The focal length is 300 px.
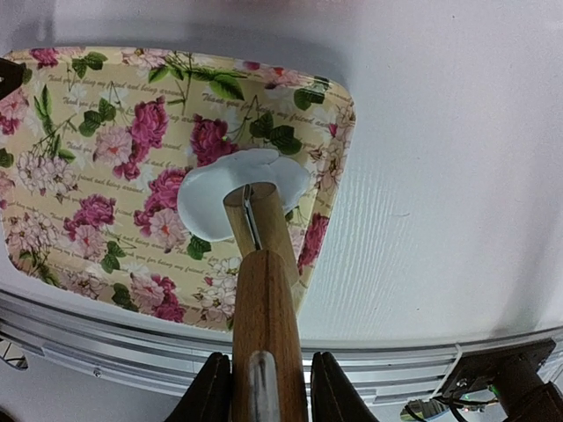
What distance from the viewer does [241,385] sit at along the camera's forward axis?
0.073 m

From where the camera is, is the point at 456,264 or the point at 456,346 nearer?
the point at 456,264

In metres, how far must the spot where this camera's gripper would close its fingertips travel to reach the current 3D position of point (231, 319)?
0.173

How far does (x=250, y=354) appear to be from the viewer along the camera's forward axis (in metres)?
0.085

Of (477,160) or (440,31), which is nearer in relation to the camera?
(440,31)

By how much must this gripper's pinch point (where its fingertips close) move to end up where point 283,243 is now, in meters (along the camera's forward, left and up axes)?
(0.052, -0.002, 0.036)

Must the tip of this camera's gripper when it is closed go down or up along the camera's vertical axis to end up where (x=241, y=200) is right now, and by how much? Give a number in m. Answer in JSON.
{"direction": "up", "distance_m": 0.057}

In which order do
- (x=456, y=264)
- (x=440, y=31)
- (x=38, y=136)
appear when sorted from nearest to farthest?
(x=440, y=31) → (x=38, y=136) → (x=456, y=264)

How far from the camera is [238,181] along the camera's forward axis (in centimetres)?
18.4

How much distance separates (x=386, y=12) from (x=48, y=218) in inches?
12.81

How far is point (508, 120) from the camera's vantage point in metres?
0.195

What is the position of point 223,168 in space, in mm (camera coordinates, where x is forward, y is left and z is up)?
(183, 32, 26)

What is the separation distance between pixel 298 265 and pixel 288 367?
15.2cm

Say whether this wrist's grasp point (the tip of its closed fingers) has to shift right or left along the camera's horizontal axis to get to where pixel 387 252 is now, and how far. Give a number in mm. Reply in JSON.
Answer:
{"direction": "right", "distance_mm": 91}

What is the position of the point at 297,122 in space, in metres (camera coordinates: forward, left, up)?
(0.198, -0.015, 0.060)

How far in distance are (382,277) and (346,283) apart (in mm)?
33

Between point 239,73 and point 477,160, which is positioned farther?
point 477,160

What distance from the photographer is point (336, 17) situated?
0.570 feet

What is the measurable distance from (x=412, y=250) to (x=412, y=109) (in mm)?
116

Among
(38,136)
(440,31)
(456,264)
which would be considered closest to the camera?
(440,31)

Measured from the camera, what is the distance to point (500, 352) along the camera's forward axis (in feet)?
0.925

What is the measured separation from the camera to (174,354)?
0.889 ft

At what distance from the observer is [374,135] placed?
0.669 feet

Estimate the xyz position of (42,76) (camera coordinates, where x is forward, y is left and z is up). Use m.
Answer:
(0.179, 0.189, 0.110)

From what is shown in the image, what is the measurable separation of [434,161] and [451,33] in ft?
0.333

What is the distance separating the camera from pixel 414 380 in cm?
29.2

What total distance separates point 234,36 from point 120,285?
230 mm
